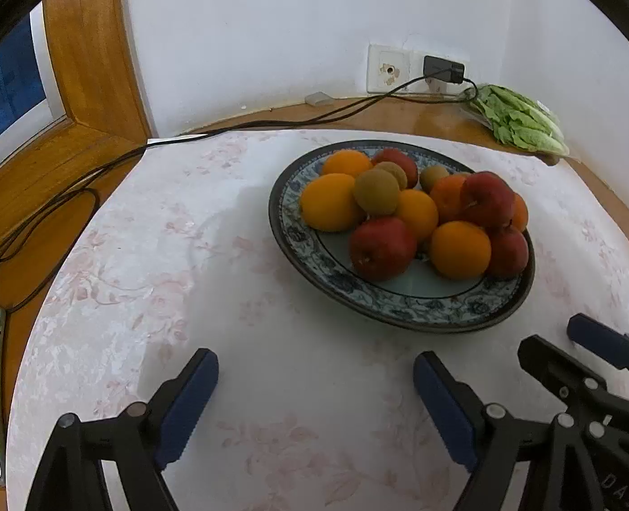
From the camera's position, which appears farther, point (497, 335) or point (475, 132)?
point (475, 132)

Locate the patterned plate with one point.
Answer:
(417, 307)

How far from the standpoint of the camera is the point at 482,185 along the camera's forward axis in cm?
11.7

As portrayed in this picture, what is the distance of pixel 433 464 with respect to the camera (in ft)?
0.266

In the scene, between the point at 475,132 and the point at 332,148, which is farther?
the point at 475,132

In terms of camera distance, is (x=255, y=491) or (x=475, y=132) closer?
(x=255, y=491)

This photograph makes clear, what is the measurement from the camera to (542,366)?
0.086m

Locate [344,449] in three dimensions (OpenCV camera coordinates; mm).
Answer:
(12, 76, 88)

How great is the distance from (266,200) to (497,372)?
17.9 cm

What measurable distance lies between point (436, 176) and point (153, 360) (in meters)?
0.206

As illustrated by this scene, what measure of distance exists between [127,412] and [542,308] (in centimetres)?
21.5

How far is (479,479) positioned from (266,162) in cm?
24.8

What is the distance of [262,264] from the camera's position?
151 mm

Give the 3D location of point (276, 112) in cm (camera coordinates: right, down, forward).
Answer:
(-5.1, -19.7, 33.8)

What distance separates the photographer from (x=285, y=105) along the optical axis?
0.357 m

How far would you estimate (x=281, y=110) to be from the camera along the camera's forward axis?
1.125 feet

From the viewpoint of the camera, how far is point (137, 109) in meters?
0.249

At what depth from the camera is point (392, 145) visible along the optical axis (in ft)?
0.712
